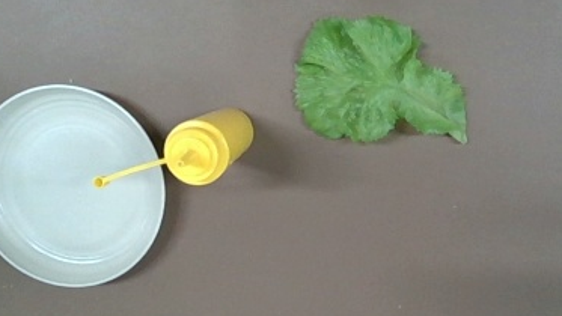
> How far is the white plate near (67,232) located from the leaf near (363,82)? Use a full sentence.
The distance of the white plate near (67,232) from the leaf near (363,82) is about 32.9 cm.
> what depth is the leaf near (363,82) at
Use a full sentence.
In camera coordinates, the leaf near (363,82) has a depth of 52.6 cm.
> What's the minimum gripper opening that fits around the leaf near (363,82)? Use a full sentence.
Measured across, the leaf near (363,82) comes to 14.3 cm.
